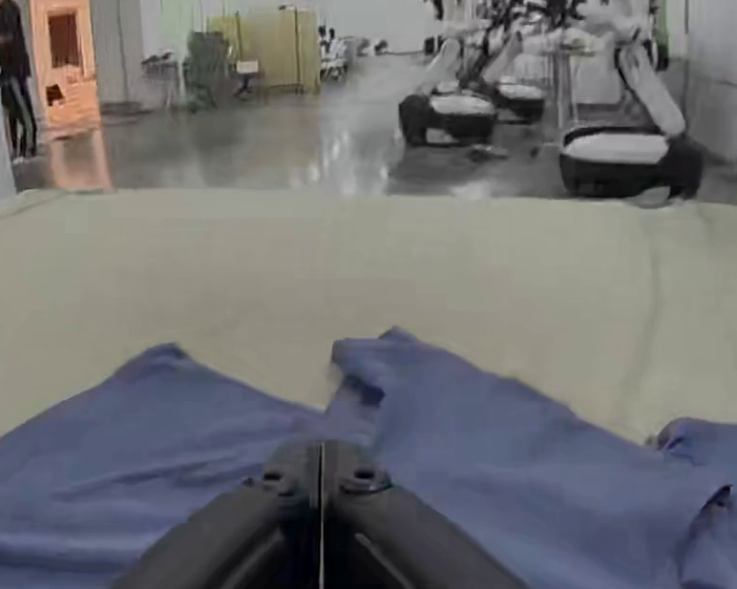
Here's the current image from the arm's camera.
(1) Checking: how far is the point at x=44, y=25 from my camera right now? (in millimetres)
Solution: 6401 millimetres.
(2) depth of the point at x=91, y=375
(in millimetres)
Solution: Looks like 510 millimetres.
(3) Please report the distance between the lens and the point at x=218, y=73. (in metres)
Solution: It's about 6.554 metres away.
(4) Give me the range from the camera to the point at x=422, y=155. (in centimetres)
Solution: About 377.5 centimetres from the camera.
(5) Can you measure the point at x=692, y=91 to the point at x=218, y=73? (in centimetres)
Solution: Best guess: 563.8 centimetres.
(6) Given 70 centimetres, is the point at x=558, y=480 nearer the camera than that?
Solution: Yes
